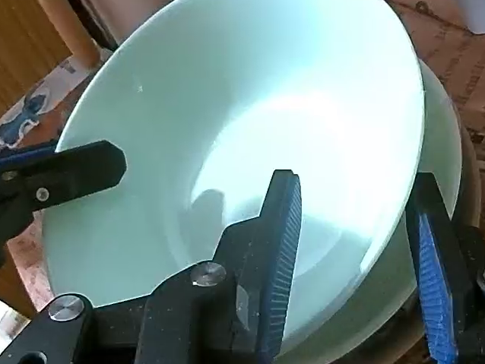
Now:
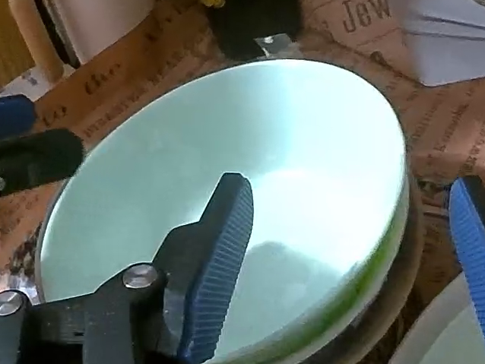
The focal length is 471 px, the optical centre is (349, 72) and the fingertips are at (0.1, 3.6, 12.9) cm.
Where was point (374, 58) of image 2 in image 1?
[419, 8]
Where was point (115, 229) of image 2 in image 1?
[165, 219]
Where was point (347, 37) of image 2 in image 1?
out of view
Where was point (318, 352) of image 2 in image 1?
[373, 335]
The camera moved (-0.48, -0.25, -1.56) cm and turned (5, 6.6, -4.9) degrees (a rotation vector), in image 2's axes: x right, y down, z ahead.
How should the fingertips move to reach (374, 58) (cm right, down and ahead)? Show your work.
Same point in image 1: (419, 8)
Lens distortion: small
Without the rotation = (419, 8) rotated by (-5, -6.6, 4.9) degrees = (367, 54)
Parallax in x = 367 - 374 = -7 px, too small to triangulate
Depth by eye ≈ 32.1 cm
Right of the camera = (x - centre x) * depth / focal length = (374 - 349) * 32.1 / 471 = 1.7 cm
Down from the camera = (y - centre y) * depth / focal length = (58 - 72) * 32.1 / 471 = -1.0 cm
From the fingertips = (right, down, depth) - fingertips = (1.7, -1.0, 32.1) - (0.1, 3.6, 12.9) = (1.6, -4.6, 19.2) cm
Would closing now pinch that exact spot? no
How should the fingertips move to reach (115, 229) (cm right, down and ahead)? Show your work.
Same point in image 1: (165, 219)
Lens distortion: too large to triangulate
Depth by eye ≈ 18.3 cm
Right of the camera ≈ -10.4 cm
Down from the camera ≈ 7.0 cm
From the fingertips = (right, down, depth) - fingertips = (-10.4, 7.0, 18.3) - (0.1, 3.6, 12.9) = (-10.5, 3.4, 5.4) cm
Would closing now pinch that exact spot? no
